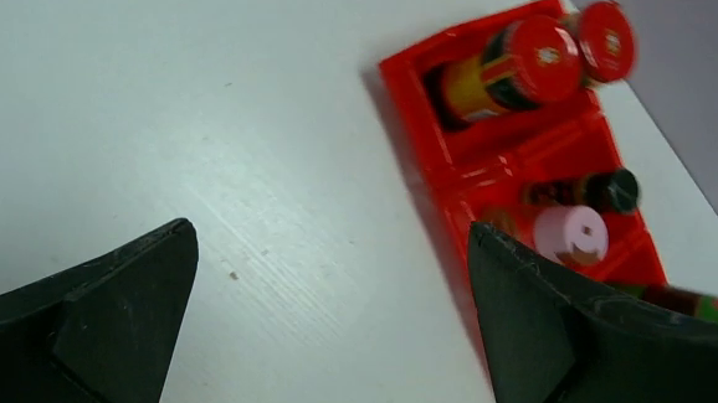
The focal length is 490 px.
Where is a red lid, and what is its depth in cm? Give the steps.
Location: (606, 39)
Edge pixels: (594, 3), (619, 78)
Span in the image = √((619 − 594)² + (78 − 3)²) = 79 px
True span ≈ 6.2 cm
Distance = focal length × true span / span in the image = 490 × 6.2 / 79 = 38.5 cm
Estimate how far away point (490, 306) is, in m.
0.125
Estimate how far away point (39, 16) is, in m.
0.335
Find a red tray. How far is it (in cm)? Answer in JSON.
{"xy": [476, 166], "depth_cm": 40.0}
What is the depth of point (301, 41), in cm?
41.6
